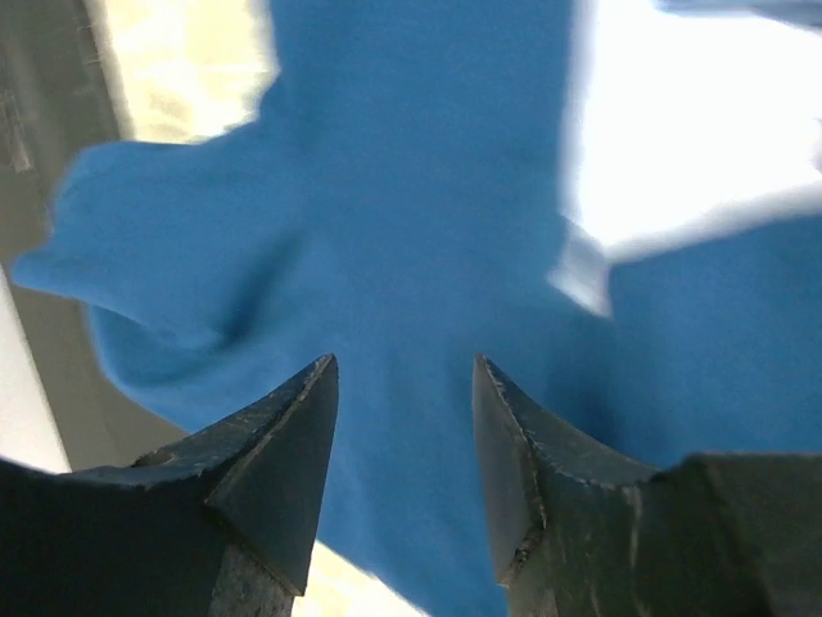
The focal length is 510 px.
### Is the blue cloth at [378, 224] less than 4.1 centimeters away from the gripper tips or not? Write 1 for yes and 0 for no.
0

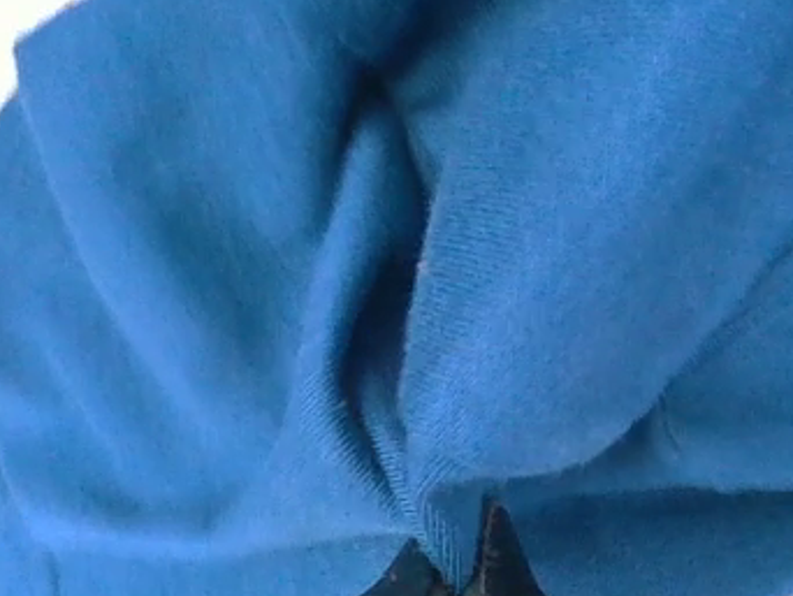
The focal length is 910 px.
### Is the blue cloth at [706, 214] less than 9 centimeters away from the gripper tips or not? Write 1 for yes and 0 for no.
1

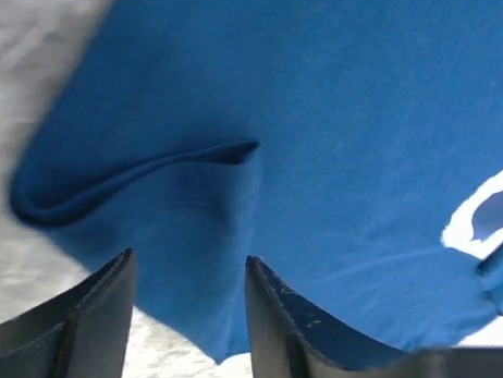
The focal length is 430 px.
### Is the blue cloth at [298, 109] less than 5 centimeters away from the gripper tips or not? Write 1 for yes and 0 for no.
0

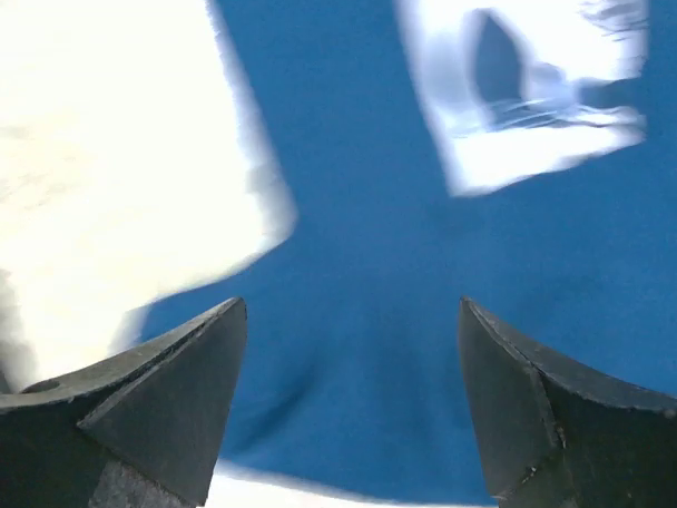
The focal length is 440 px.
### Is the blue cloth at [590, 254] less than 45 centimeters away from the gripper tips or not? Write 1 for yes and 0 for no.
1

